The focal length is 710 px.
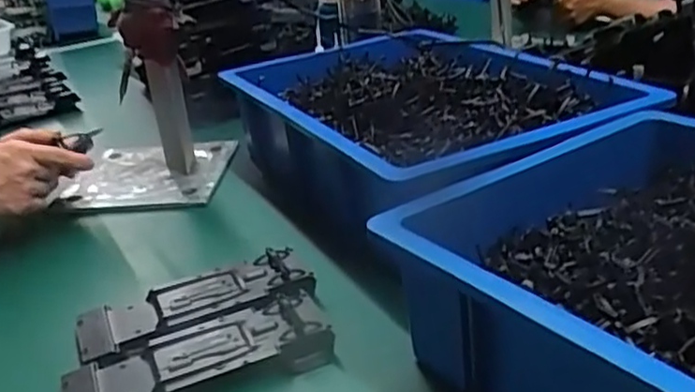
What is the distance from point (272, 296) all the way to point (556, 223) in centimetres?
23.3

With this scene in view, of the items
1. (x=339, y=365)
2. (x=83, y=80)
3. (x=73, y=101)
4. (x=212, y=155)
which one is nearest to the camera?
(x=339, y=365)

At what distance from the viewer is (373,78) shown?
0.859m

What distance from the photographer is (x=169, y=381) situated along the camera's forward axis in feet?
1.634

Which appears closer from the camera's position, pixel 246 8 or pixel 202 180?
pixel 202 180

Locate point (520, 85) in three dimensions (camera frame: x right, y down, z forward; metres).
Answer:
(0.196, -0.125, 0.803)

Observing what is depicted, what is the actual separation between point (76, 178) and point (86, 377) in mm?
409

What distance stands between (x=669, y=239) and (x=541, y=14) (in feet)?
3.362

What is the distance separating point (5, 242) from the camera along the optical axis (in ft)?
2.477

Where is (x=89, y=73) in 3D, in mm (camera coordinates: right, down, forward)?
(-641, -304, 1744)

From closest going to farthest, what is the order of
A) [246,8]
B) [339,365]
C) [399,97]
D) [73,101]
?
[339,365] < [399,97] < [246,8] < [73,101]

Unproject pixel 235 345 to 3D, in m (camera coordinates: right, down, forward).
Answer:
(-0.083, 0.111, 0.524)

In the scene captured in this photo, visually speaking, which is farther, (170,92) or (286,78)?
(286,78)

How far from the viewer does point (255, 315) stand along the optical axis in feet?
1.809

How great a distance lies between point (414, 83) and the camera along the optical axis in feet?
2.869

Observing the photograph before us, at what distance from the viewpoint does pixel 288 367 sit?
0.517m

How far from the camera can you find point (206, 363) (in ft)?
1.676

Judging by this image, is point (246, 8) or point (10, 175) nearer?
point (10, 175)

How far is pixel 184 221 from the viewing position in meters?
0.798

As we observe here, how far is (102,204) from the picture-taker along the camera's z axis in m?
0.849

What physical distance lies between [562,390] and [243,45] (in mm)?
848

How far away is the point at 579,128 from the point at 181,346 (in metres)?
0.374

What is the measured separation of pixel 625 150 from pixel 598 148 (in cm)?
2.3
